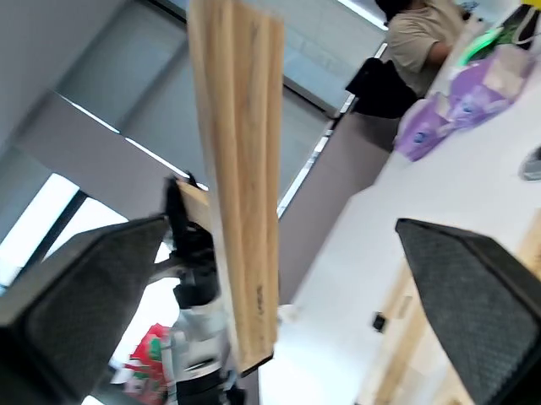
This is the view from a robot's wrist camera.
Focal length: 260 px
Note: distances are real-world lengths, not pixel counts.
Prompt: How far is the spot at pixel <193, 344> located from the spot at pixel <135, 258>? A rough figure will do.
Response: Approximately 33 centimeters.

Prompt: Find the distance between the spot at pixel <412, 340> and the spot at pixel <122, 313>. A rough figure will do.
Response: Approximately 32 centimeters.

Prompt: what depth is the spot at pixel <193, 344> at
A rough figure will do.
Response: Approximately 35 centimeters.

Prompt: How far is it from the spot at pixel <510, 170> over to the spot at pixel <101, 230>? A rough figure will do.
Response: Approximately 42 centimeters.

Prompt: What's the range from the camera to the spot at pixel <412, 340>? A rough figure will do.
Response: Approximately 29 centimeters.

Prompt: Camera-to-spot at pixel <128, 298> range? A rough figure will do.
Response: Approximately 7 centimeters.

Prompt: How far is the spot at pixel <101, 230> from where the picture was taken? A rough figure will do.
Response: Approximately 7 centimeters.

